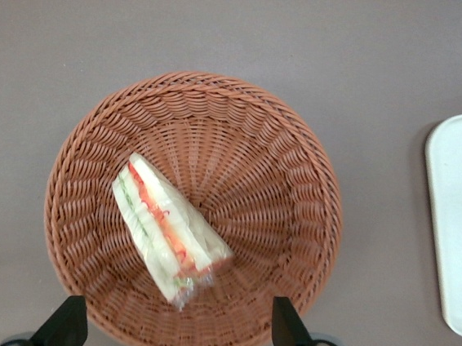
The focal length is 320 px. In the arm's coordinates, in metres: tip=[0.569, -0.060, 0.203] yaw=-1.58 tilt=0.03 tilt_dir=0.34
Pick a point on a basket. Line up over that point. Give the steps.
Basket: pixel (231, 146)
Going straight down, the gripper lands at: (190, 253)
Gap right in the image ~ 0.040 m
Gap up in the image ~ 0.083 m
Image right, in the arm's axes = (cos(yaw), sin(yaw)) = (cos(-1.58), sin(-1.58)) = (-0.009, -1.000)
Image up, in the arm's axes = (-sin(yaw), cos(yaw)) = (1.000, -0.009)
Move = gap right * image right + gap up * image up = 0.040 * (-0.009, -1.000) + 0.083 * (1.000, -0.009) = (0.083, -0.041) m
Goal = tip + move = (0.569, -0.060) + (0.083, -0.041) = (0.652, -0.101) m
Length of the move = sqrt(0.083**2 + (-0.041)**2) = 0.093 m
Lined up already (within 0.02 m)? 0.093 >= 0.02, so no
